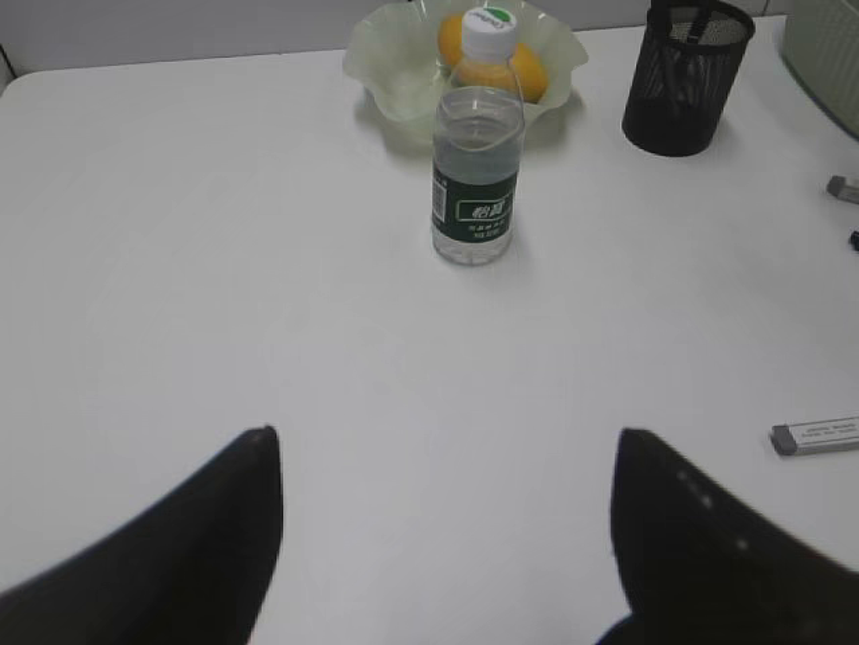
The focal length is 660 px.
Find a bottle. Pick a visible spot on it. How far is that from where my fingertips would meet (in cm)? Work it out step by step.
Where the fingertips would meet: pixel (444, 494), depth ≈ 12.0 cm
Bottle: pixel (478, 133), depth ≈ 40.2 cm
Forward = object depth − fingertip depth = 40.2 − 12.0 = 28.2 cm
Right of the fingertips ≈ 2.7 cm
Down from the fingertips ≈ -13.6 cm
Straight-line distance = √(forward² + right² + down²) = √(28.2² + 2.7² + (-13.6)²) = 31.4 cm
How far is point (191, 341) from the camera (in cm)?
43.2
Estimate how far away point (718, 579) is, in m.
0.079
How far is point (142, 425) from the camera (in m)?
0.392
